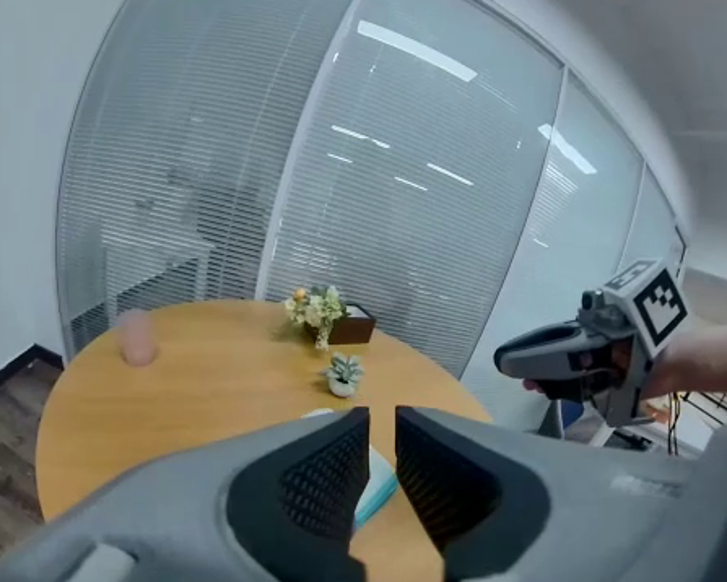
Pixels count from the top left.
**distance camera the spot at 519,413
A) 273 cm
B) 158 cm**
B

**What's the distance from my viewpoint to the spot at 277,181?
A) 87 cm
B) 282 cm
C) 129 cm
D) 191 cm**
A

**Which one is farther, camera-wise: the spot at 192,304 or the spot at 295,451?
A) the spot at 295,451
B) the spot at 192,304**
B

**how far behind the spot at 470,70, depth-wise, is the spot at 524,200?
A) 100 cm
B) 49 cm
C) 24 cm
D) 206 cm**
C

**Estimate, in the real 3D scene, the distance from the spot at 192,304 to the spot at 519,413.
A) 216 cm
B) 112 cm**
A

